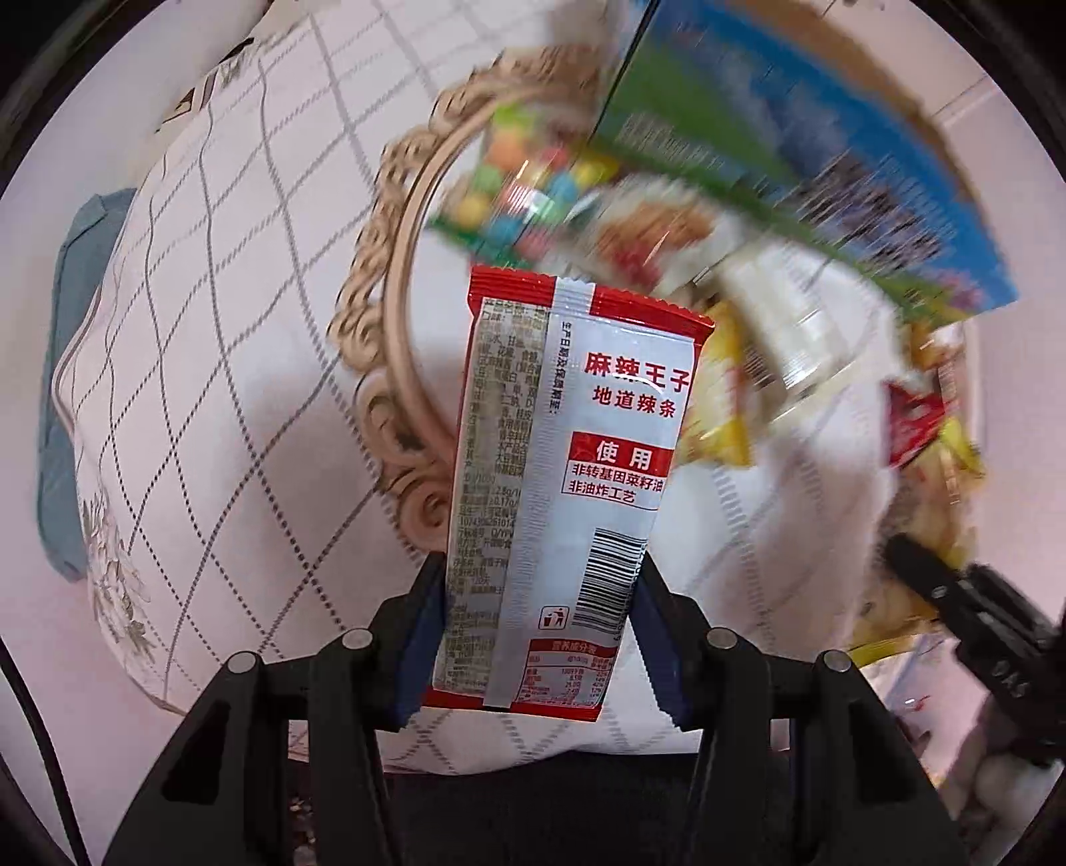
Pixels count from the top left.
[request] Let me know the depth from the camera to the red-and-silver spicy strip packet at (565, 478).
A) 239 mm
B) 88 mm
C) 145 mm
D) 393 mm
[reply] B
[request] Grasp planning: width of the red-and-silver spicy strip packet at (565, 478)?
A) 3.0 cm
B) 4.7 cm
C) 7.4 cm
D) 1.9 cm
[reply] B
